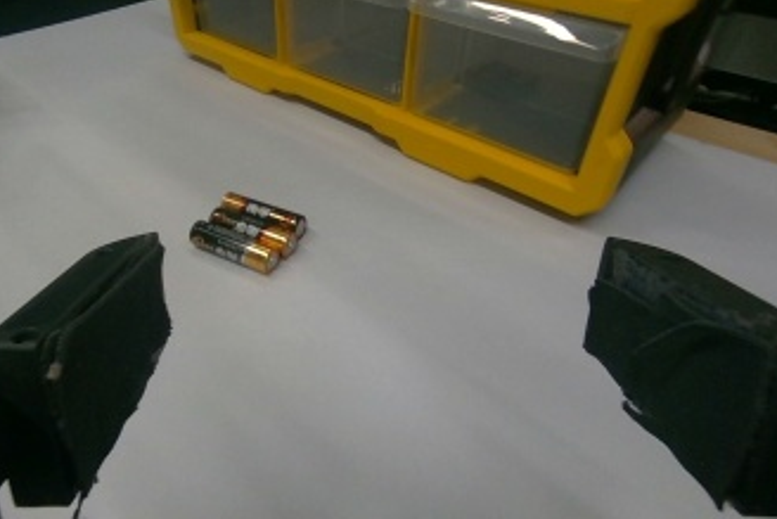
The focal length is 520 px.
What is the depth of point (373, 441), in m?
0.194
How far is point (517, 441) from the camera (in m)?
0.192
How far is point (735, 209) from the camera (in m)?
0.298
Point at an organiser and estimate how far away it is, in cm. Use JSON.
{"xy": [486, 148], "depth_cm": 31.0}
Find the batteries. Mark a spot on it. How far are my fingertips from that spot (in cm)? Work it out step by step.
Where the fingertips would meet: pixel (364, 264), depth ~ 11.2 cm
Batteries: pixel (247, 233), depth ~ 27.1 cm
Ahead = object depth - fingertip depth = 27.1 - 11.2 = 15.9 cm
Right of the fingertips ~ -4.9 cm
Down from the fingertips ~ -0.7 cm
Total distance = sqrt(ahead**2 + right**2 + down**2) = sqrt(15.9**2 + (-4.9)**2 + (-0.7)**2) = 16.7 cm
